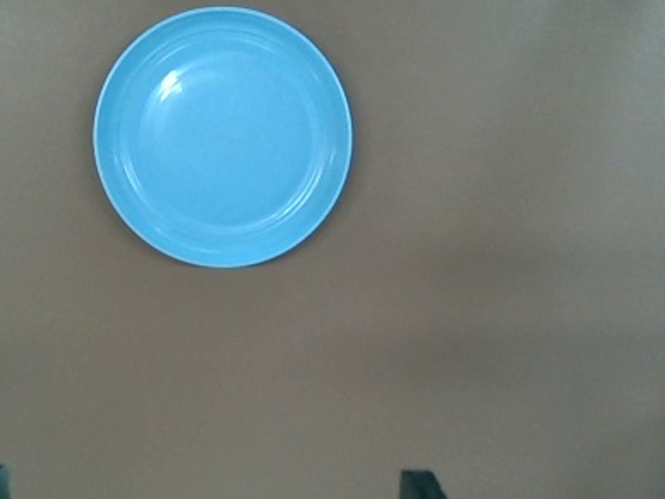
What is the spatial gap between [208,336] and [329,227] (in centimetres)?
13.9

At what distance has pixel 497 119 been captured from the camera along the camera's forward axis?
0.55 meters

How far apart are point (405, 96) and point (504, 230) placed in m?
0.14

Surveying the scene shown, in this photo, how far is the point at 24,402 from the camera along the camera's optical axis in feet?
1.81

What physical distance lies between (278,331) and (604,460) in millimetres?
314

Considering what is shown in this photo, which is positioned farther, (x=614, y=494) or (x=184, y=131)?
(x=614, y=494)

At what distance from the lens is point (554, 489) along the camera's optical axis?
24.42 inches

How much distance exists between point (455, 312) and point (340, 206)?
134mm

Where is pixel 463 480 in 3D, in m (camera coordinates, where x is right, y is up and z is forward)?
(0.115, -0.207, 0.610)

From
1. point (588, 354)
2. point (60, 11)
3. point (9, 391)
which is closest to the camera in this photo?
point (60, 11)

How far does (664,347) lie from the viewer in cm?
60.2

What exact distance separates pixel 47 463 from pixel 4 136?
29.0cm

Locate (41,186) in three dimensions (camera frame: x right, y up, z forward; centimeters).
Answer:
(-23.7, 5.2, 51.8)

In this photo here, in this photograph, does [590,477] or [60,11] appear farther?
[590,477]

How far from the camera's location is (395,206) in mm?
552

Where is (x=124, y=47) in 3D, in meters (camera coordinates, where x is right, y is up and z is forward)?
(-0.163, 0.159, 0.504)

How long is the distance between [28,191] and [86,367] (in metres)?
0.16

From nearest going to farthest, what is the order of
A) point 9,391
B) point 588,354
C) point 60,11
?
point 60,11 < point 9,391 < point 588,354

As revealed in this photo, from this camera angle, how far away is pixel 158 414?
568 mm

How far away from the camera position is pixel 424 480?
0.14 m

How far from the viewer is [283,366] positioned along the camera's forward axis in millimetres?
570

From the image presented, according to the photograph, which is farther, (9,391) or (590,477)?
(590,477)

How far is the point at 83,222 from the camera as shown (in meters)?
0.53
